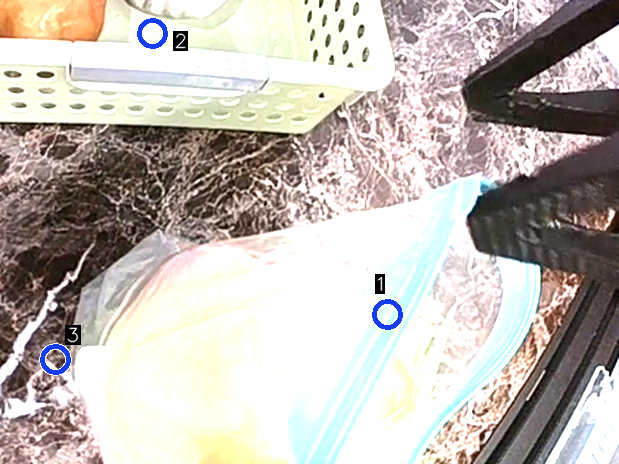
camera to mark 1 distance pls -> Roughly 91 mm.
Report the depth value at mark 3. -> Roughly 211 mm.
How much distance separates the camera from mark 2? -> Roughly 272 mm.
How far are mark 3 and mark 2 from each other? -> Roughly 188 mm.
